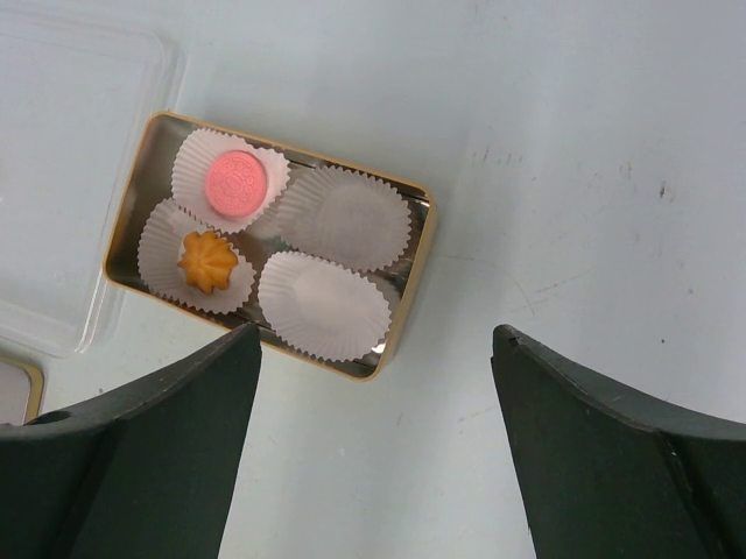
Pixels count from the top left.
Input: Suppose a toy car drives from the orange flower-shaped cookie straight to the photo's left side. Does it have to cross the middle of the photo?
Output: No
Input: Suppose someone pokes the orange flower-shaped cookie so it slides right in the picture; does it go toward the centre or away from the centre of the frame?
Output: Toward the centre
